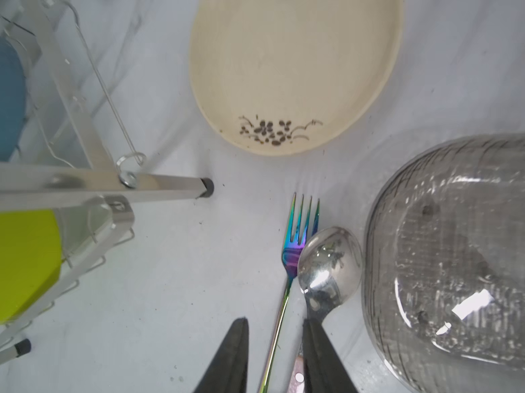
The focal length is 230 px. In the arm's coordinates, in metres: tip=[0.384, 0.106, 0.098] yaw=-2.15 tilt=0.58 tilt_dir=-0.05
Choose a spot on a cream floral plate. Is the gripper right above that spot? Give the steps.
Cream floral plate: pixel (292, 63)
Going straight down, the gripper lands at: (307, 285)
Offset right in the image: about -0.016 m
Offset up in the image: about 0.154 m
Image right, in the arm's axes = (cos(yaw), sin(yaw)) = (cos(-2.15), sin(-2.15)) = (-0.547, -0.837)
Image up, in the arm's axes = (-sin(yaw), cos(yaw)) = (0.837, -0.547)
Move = offset right * image right + offset up * image up = -0.016 * (-0.547, -0.837) + 0.154 * (0.837, -0.547) = (0.138, -0.071) m
Goal = tip + move = (0.384, 0.106) + (0.138, -0.071) = (0.522, 0.035) m
Length of the move = sqrt(0.138^2 + (-0.071)^2) = 0.155 m
Lined up (within 0.02 m)? 0.155 >= 0.02, so no
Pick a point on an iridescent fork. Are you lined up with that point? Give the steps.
Iridescent fork: pixel (295, 239)
Going straight down, the gripper lands at: (307, 285)
Offset right in the image: about -0.014 m
Offset up in the image: about 0.025 m
Image right, in the arm's axes = (cos(yaw), sin(yaw)) = (cos(-2.15), sin(-2.15)) = (-0.547, -0.837)
Image up, in the arm's axes = (-sin(yaw), cos(yaw)) = (0.837, -0.547)
Move = offset right * image right + offset up * image up = -0.014 * (-0.547, -0.837) + 0.025 * (0.837, -0.547) = (0.029, -0.002) m
Goal = tip + move = (0.384, 0.106) + (0.029, -0.002) = (0.413, 0.104) m
Length of the move = sqrt(0.029^2 + (-0.002)^2) = 0.029 m
Lined up (within 0.02 m)? 0.029 >= 0.02, so no
